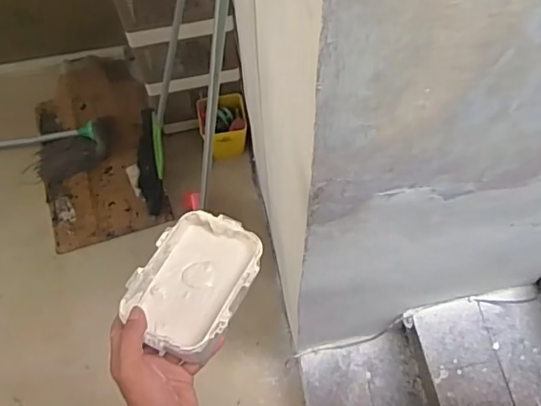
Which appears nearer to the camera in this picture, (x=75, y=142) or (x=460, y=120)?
(x=460, y=120)

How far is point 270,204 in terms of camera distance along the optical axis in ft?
5.938

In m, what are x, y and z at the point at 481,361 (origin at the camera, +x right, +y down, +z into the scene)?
(0.464, 0.349, 1.164)

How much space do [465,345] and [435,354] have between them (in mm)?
70

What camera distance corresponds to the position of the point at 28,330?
160.4cm

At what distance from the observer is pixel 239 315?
5.139 ft

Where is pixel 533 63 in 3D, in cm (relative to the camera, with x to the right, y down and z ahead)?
(24.0, -12.7, 48.3)

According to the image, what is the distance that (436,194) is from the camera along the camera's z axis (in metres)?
0.687

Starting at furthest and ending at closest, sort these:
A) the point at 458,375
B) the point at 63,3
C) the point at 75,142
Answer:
1. the point at 63,3
2. the point at 75,142
3. the point at 458,375

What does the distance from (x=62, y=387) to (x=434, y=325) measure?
108.1 centimetres

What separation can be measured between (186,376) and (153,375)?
0.061 metres

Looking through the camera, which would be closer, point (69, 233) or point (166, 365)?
point (166, 365)

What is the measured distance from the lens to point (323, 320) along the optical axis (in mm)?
1088

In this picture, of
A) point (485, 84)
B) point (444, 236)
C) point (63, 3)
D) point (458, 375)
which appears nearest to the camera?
point (485, 84)

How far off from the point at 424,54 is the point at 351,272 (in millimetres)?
542

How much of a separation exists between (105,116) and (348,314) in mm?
1185

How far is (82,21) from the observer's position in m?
2.130

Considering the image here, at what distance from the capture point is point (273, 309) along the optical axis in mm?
1555

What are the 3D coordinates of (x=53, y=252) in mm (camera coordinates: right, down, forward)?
(-702, 161, 1712)

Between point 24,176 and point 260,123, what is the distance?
2.736 feet

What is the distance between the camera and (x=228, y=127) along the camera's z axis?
1.691 metres

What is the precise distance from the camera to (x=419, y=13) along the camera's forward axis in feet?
1.290

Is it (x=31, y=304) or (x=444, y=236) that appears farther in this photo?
(x=31, y=304)
